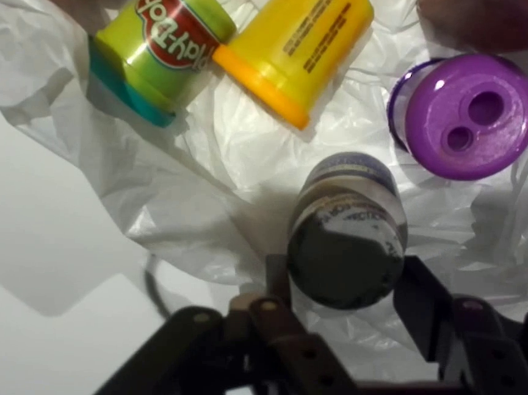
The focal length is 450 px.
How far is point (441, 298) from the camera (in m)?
0.132
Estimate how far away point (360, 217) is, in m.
0.142
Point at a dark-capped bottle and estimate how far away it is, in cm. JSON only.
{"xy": [348, 235], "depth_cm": 14.4}
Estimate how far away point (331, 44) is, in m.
0.175
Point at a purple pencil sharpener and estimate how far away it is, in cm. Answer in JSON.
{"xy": [466, 116], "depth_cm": 15.8}
